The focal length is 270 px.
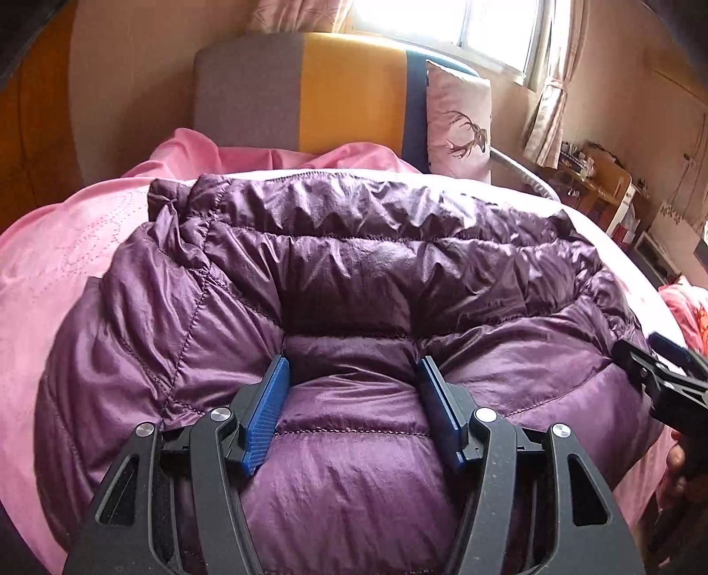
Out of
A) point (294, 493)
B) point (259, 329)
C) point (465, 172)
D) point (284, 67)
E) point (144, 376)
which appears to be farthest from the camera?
point (465, 172)

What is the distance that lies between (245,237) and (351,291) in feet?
0.219

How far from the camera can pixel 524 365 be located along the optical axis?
0.378ft

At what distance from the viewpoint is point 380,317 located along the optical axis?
134mm

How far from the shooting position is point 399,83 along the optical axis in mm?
768

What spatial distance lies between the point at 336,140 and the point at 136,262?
89.9 centimetres

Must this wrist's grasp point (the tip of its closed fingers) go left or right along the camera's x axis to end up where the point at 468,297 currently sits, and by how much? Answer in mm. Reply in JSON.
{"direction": "right", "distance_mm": 62}

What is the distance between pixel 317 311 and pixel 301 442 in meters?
0.065

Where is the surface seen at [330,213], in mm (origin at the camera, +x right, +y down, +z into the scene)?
(-14, -47, 150)

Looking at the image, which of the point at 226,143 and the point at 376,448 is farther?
the point at 226,143

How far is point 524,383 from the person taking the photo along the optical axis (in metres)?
0.108

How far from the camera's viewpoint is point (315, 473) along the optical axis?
7.4cm

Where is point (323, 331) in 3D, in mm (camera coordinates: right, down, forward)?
(-15, 18, 134)

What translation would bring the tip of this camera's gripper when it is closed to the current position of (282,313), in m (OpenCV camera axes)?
(-0.036, -0.026, 0.006)

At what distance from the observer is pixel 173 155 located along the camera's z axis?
549mm

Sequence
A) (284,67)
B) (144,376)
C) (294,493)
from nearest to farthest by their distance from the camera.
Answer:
(294,493), (144,376), (284,67)

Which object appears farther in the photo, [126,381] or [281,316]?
[281,316]

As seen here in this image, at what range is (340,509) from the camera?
0.064 metres

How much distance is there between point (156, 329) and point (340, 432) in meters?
0.093

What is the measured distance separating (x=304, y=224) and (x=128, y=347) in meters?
0.114

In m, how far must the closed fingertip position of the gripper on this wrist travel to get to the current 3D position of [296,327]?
0.035

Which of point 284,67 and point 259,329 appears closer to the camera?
point 259,329

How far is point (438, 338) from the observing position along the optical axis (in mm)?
136

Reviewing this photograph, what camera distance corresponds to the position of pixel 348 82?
2.400 ft

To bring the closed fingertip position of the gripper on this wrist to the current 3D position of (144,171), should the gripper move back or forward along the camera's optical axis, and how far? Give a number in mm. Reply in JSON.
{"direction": "forward", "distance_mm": 312}

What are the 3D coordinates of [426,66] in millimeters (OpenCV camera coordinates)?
(267, -850, 720)

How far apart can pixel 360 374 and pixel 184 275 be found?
10.2 centimetres
